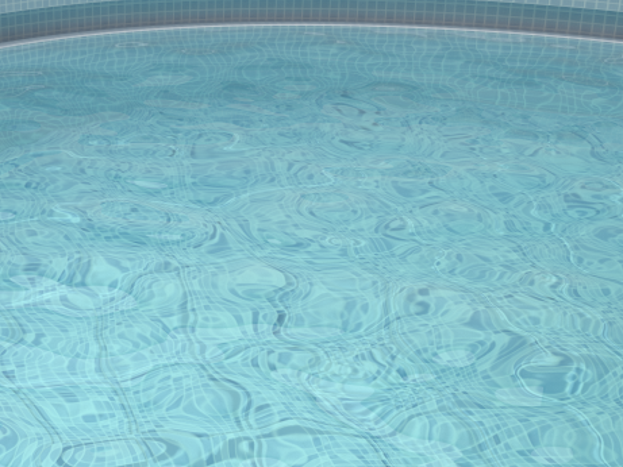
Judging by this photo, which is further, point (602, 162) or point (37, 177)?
point (602, 162)

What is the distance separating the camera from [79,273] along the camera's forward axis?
2.74 metres

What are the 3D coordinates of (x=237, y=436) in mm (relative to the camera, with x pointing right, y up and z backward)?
(-134, -365, -2187)

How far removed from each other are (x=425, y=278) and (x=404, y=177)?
639mm

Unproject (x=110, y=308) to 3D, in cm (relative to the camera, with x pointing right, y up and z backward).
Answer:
(-44, -16, -260)

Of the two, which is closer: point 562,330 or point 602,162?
point 562,330

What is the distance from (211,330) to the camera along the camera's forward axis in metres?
2.54

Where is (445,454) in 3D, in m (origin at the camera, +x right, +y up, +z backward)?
(0.24, -0.39, -2.17)

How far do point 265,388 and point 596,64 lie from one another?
271 cm

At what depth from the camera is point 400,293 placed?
2.74m

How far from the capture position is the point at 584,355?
2523 millimetres

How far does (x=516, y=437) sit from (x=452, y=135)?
1659 millimetres

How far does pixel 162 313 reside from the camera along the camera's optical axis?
8.50 feet

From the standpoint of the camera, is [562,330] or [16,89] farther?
[16,89]

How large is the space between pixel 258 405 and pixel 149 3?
283 cm

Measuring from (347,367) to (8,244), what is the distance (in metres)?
0.94

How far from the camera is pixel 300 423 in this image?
224 cm

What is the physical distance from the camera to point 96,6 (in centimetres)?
466

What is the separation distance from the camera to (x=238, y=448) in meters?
2.15

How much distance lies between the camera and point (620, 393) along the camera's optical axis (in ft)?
7.85

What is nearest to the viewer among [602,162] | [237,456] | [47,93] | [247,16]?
[237,456]

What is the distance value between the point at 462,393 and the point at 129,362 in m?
0.66

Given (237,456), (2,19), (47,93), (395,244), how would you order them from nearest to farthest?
(237,456) → (395,244) → (47,93) → (2,19)
